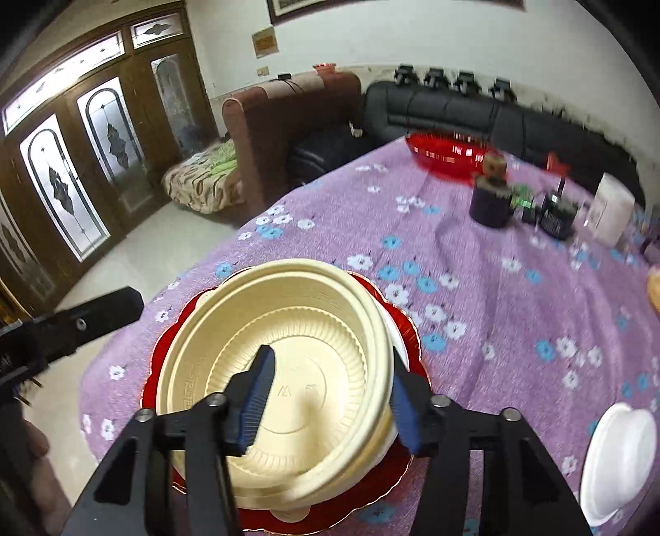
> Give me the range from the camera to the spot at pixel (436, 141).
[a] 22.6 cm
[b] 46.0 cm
b
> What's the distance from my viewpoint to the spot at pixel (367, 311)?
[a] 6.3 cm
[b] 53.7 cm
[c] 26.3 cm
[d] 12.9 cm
d
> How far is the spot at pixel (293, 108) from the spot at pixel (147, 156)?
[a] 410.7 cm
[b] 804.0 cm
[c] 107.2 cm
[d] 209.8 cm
d
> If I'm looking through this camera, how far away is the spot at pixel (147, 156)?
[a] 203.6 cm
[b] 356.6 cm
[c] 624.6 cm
a
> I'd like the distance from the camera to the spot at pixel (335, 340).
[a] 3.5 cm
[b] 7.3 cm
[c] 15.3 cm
c
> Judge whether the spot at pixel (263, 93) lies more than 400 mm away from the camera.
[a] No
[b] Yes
b
